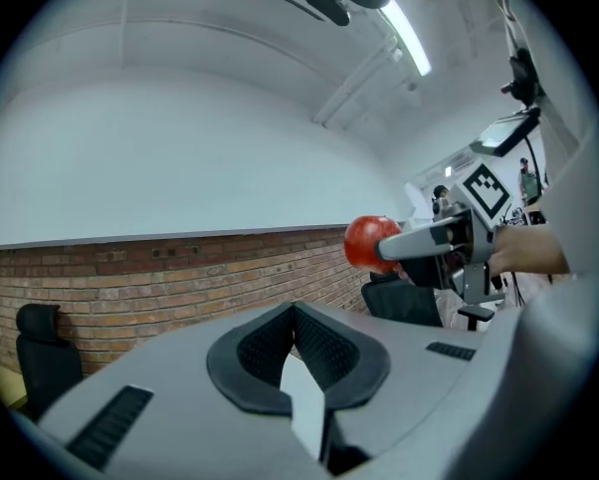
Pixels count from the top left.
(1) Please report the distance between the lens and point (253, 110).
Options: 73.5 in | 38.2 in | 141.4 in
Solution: 38.2 in
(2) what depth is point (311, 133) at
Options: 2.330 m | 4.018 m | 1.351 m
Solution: 1.351 m
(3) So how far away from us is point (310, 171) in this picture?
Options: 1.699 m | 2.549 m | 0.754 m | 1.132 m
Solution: 1.132 m
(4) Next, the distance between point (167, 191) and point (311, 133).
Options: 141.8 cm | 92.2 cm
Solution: 141.8 cm
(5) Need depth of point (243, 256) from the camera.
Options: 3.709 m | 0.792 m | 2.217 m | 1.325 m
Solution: 0.792 m
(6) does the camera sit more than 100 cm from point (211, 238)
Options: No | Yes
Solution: No
